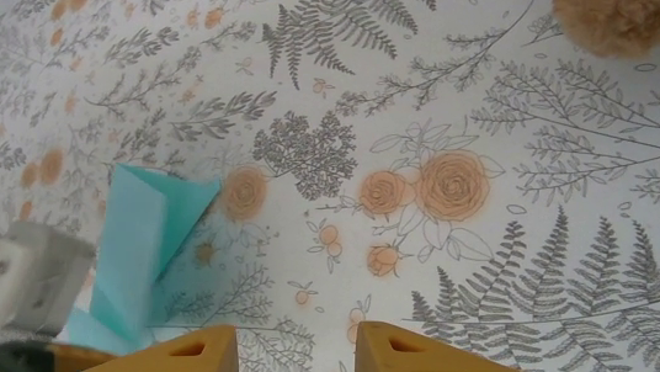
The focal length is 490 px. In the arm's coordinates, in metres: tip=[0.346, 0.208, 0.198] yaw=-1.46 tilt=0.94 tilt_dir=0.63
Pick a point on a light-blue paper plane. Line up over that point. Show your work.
Light-blue paper plane: pixel (154, 210)
Going straight down, the gripper lands at: (503, 337)
Offset right in the image ~ -0.228 m
Offset up in the image ~ 0.089 m
Image right, in the arm's axes = (cos(yaw), sin(yaw)) = (cos(-1.46), sin(-1.46)) = (0.111, -0.994)
Image up, in the arm's axes = (-sin(yaw), cos(yaw)) = (0.994, 0.111)
Move = offset right * image right + offset up * image up = -0.228 * (0.111, -0.994) + 0.089 * (0.994, 0.111) = (0.063, 0.237) m
Target = tip + move = (0.346, 0.208) + (0.063, 0.237) = (0.409, 0.445) m
Distance to move = sqrt(0.063**2 + 0.237**2) = 0.245 m
Already lined up (within 0.02 m)? 0.245 >= 0.02, so no
